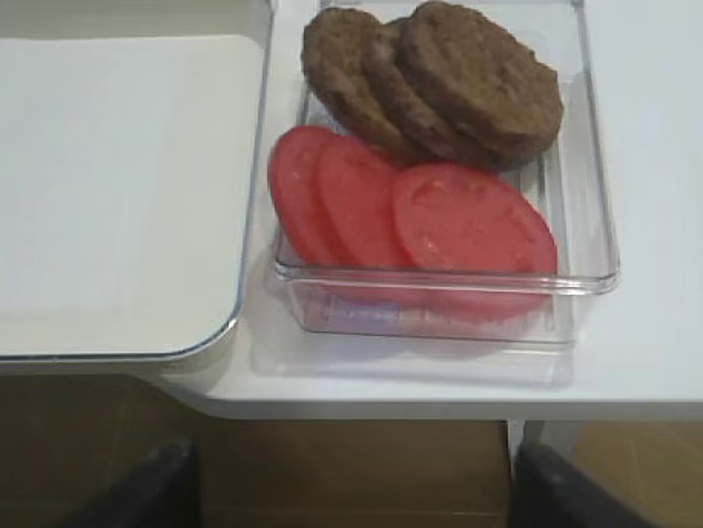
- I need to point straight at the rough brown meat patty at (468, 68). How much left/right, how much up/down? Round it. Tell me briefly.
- Just 5cm right and 6cm up.
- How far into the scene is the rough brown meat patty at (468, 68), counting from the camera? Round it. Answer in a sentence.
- The depth is 35cm.
